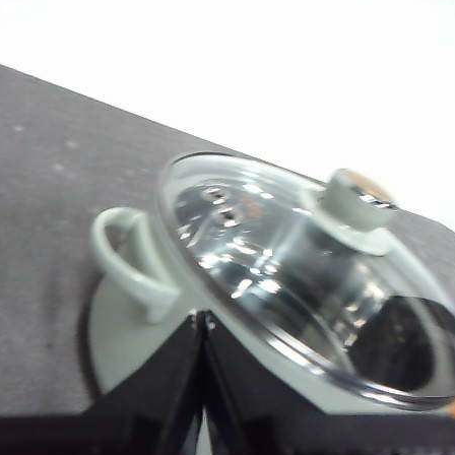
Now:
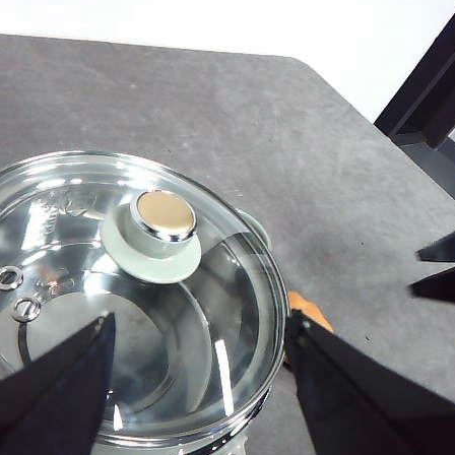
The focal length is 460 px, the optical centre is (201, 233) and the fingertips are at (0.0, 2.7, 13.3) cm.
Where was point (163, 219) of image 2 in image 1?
[368, 188]
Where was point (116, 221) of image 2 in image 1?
[315, 196]
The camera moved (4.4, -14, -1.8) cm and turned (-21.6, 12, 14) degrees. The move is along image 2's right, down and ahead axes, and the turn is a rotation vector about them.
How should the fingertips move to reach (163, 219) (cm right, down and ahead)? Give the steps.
Same point in image 1: (368, 188)
Lens distortion: small
Without the rotation = (368, 188) rotated by (21.6, -12, -14) degrees = (240, -27)
Disparity in y = -27 - 219 = -246 px
Pixels from centre = -27 - 233 = -260 px
Depth = (focal length · move down - pixels from centre · move ahead) / disparity = (460 · (-14) - (-260) · (-1.8)) / (-246) = (-6440 - 468) / (-246) = -6908 / (-246) = 28.1 cm
Right of the camera = (x - centre x) · depth / focal length = (163 - 201) · 28.1 / 460 = -2.3 cm
Down from the camera = (y - centre y) · depth / focal length = (219 - 233) · 28.1 / 460 = -0.9 cm
From the fingertips = (right, down, depth) - fingertips = (-2.3, -0.9, 28.1) - (0.0, 2.7, 13.3) = (-2.3, -3.6, 14.8) cm
Would closing now pinch that exact spot? no
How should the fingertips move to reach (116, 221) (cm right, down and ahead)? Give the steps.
Same point in image 1: (315, 196)
Lens distortion: small
Without the rotation = (315, 196) rotated by (21.6, -12, -14) degrees = (188, -6)
Disparity in y = -6 - 221 = -227 px
Pixels from centre = -6 - 233 = -239 px
Depth = (focal length · move down - pixels from centre · move ahead) / disparity = (460 · (-14) - (-239) · (-1.8)) / (-227) = (-6440 - 430.2) / (-227) = -6870.2 / (-227) = 30.3 cm
Right of the camera = (x - centre x) · depth / focal length = (116 - 201) · 30.3 / 460 = -5.6 cm
Down from the camera = (y - centre y) · depth / focal length = (221 - 233) · 30.3 / 460 = -0.8 cm
From the fingertips = (right, down, depth) - fingertips = (-5.6, -0.8, 30.3) - (0.0, 2.7, 13.3) = (-5.6, -3.5, 17.0) cm
Would closing now pinch that exact spot? no
